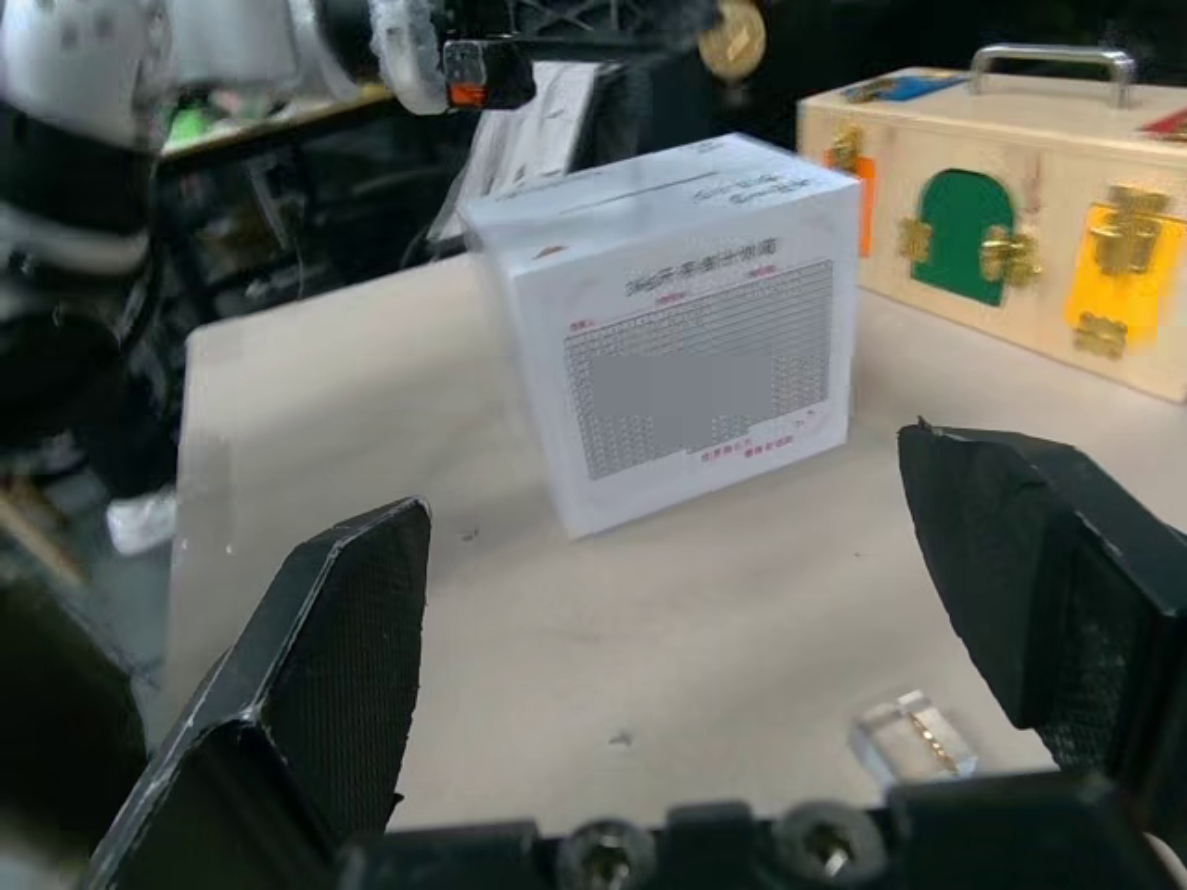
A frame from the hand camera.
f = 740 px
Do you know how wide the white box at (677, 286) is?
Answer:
Roughly 0.160 m.
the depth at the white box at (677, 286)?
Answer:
Maybe 0.319 m.
